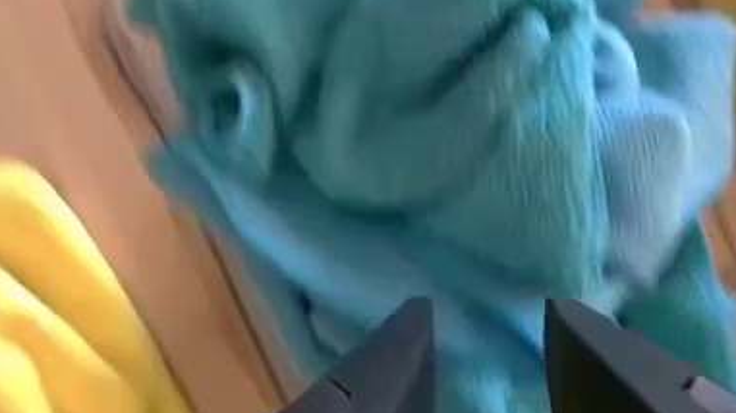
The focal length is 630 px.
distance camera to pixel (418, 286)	18 centimeters
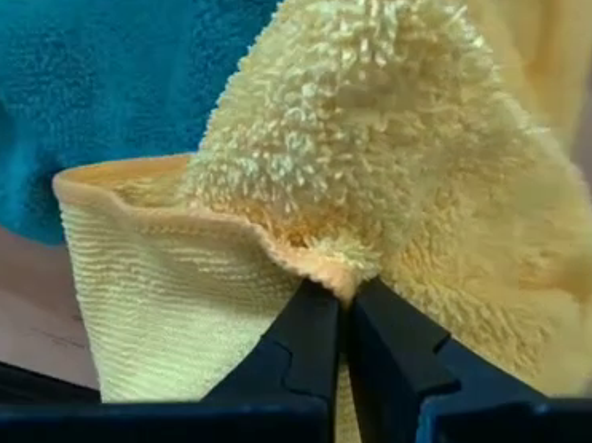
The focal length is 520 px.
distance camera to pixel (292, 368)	7 centimeters
